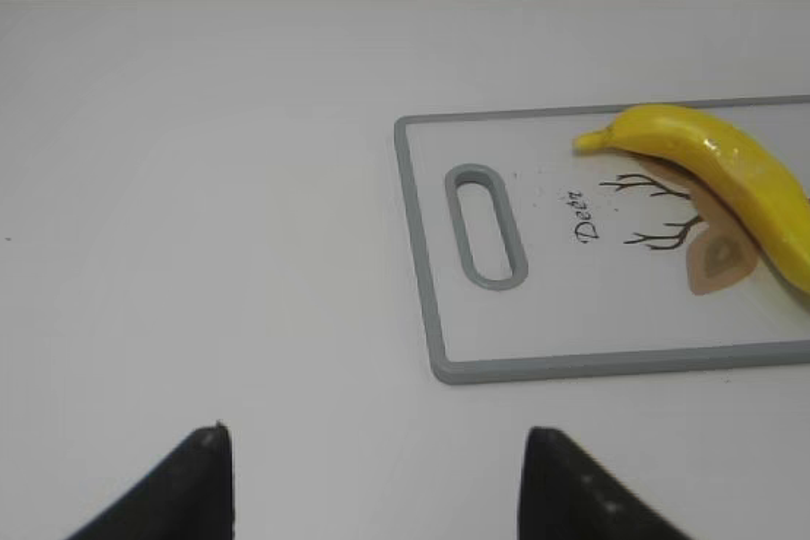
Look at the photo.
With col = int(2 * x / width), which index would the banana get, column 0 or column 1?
column 1
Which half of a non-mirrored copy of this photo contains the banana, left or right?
right
